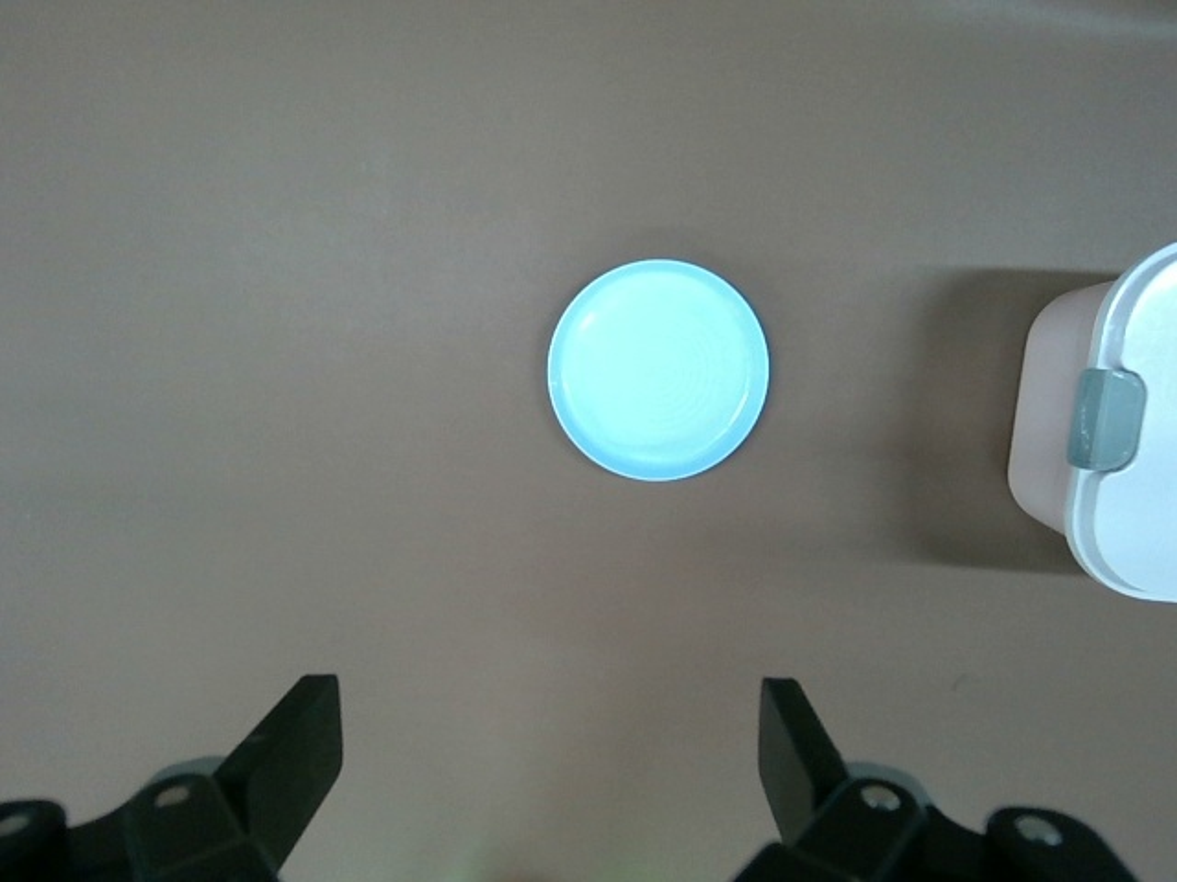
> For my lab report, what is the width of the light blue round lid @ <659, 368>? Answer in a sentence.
From the image, the width of the light blue round lid @ <659, 368> is estimated at 18.5 centimetres.
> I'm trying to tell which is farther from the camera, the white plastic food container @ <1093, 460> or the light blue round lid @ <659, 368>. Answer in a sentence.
Seen from the camera, of the white plastic food container @ <1093, 460> and the light blue round lid @ <659, 368> the further one is the light blue round lid.
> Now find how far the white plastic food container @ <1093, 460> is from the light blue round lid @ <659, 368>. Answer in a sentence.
The straight-line distance between the light blue round lid @ <659, 368> and the white plastic food container @ <1093, 460> is 31.7 centimetres.
